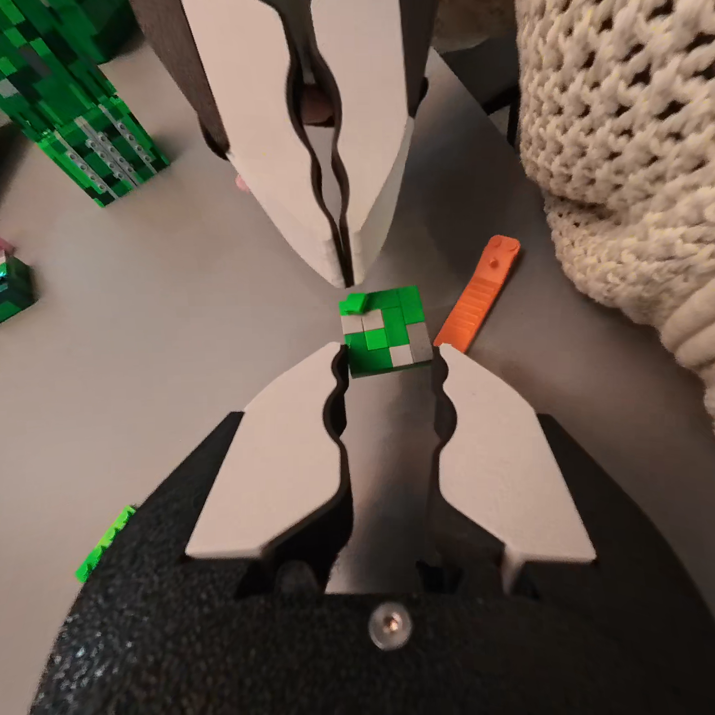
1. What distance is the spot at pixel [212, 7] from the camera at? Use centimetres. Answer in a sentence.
Looking through the camera, the spot at pixel [212, 7] is about 11.3 centimetres away.
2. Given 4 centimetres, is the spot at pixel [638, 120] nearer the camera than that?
no
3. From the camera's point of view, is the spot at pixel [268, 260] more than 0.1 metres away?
yes
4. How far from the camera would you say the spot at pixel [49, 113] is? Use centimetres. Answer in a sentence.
In this image, the depth of the spot at pixel [49, 113] is roughly 28.1 centimetres.
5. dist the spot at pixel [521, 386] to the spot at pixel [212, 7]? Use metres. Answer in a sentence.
The actual distance between the spot at pixel [521, 386] and the spot at pixel [212, 7] is close to 0.166 metres.
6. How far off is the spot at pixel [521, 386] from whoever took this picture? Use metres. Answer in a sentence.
The depth of the spot at pixel [521, 386] is 0.154 metres.
